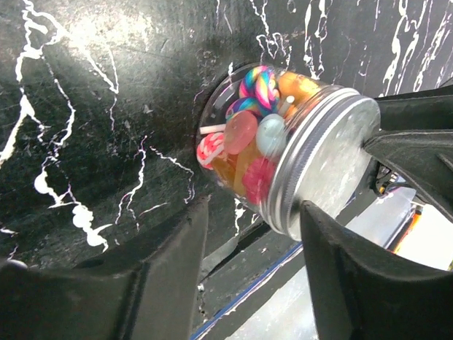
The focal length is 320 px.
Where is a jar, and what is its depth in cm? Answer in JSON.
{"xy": [287, 125], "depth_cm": 13.9}
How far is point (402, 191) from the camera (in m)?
0.656
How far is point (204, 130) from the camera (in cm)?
16.5
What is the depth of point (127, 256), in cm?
7.9
